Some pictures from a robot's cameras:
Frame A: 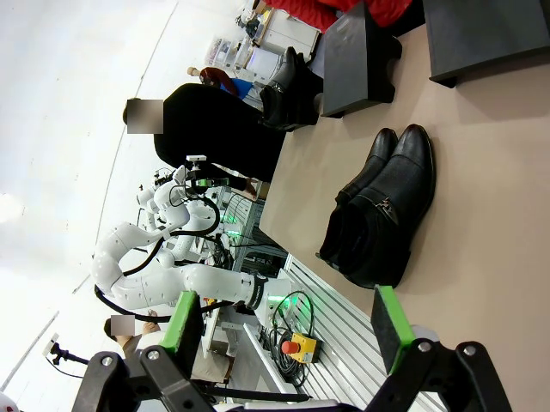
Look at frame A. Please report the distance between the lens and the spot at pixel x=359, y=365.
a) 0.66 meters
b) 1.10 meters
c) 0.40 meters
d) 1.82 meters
a
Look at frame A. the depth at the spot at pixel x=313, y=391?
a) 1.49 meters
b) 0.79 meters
b
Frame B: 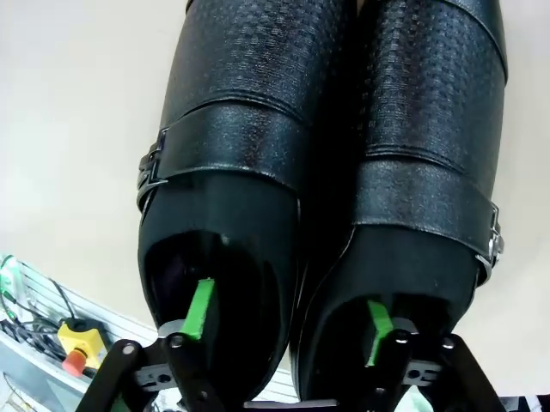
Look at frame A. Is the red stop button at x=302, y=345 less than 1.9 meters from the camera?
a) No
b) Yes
b
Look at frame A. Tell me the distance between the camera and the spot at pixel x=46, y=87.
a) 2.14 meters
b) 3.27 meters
b
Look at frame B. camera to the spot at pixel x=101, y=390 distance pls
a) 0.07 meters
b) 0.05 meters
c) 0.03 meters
a
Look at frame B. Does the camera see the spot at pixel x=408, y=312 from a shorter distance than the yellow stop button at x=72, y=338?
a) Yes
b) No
a
